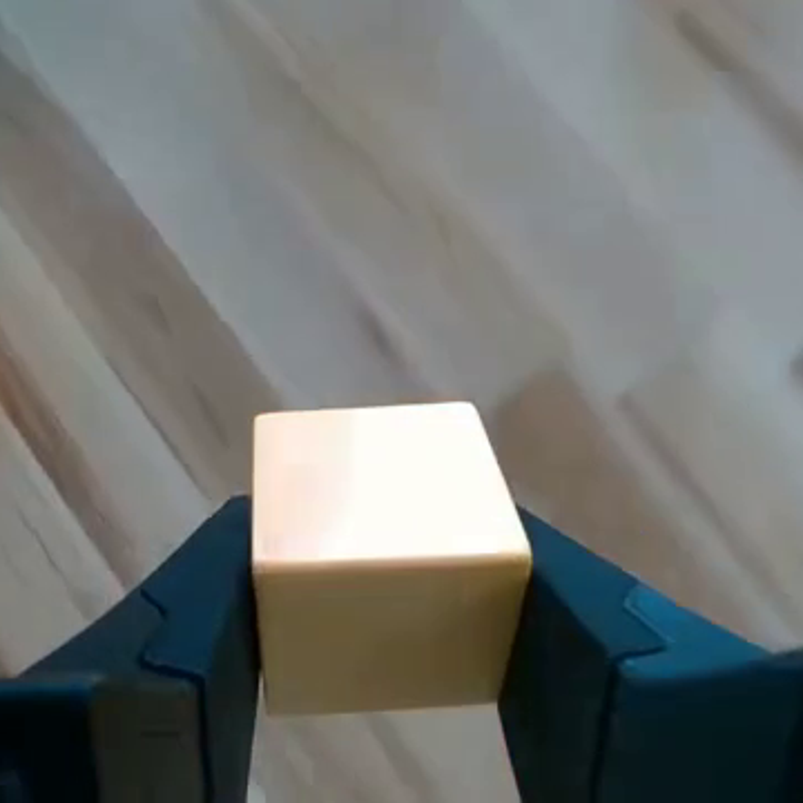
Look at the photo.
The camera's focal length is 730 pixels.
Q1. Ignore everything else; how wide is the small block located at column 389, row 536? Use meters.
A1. 0.031

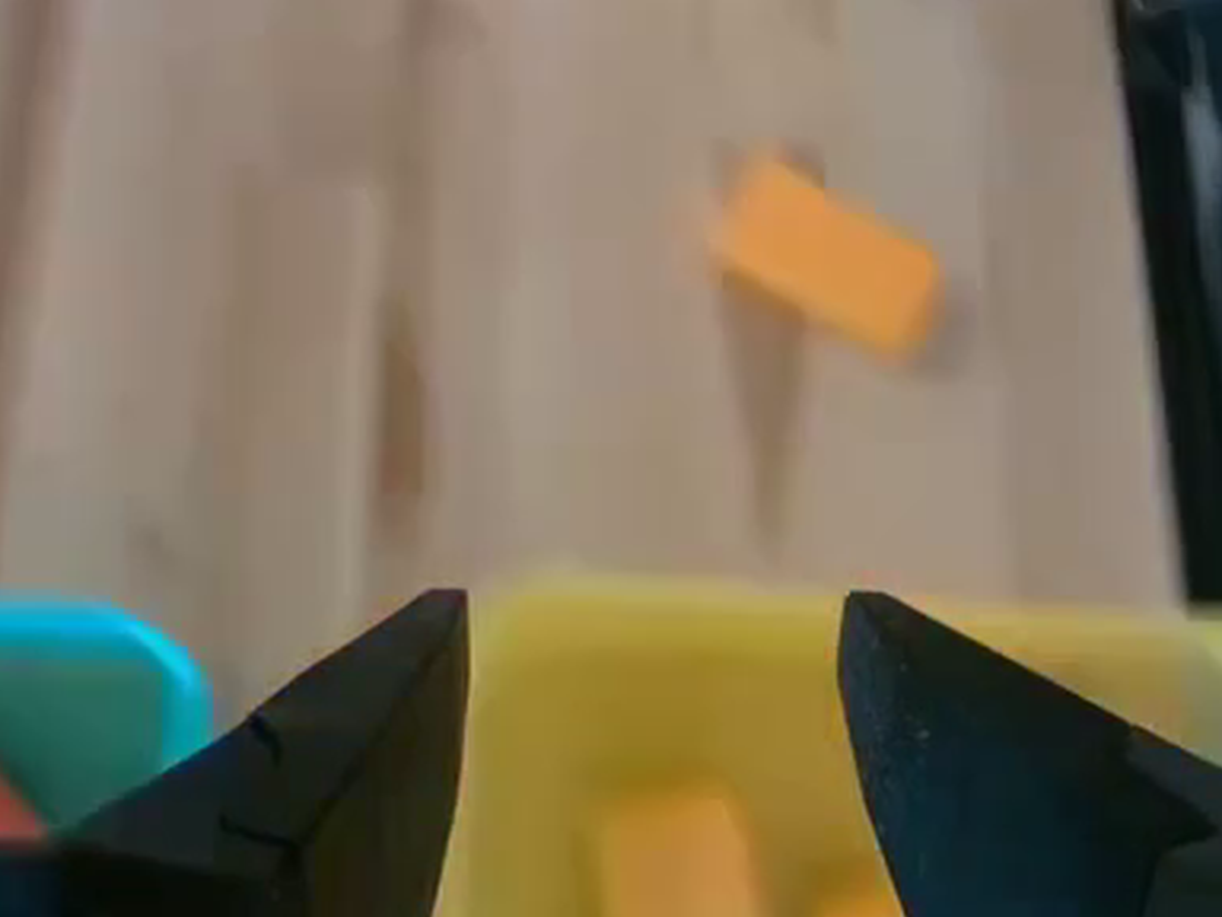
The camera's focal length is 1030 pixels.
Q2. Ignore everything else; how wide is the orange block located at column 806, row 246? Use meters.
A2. 0.032

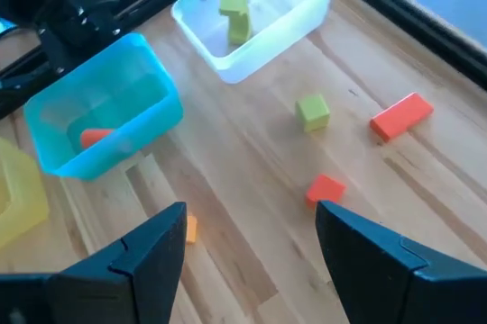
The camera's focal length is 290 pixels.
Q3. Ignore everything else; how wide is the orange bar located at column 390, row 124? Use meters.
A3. 0.031

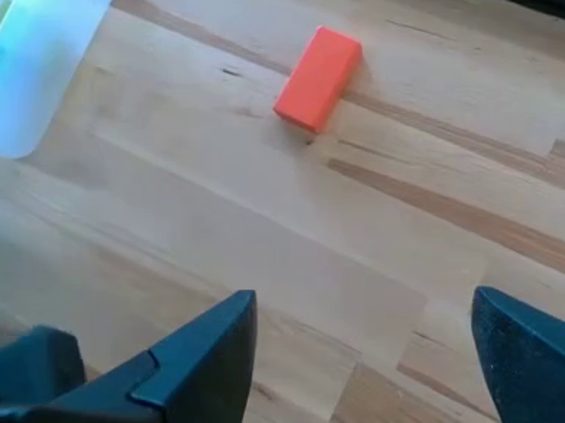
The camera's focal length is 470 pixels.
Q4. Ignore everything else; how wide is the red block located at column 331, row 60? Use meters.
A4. 0.032

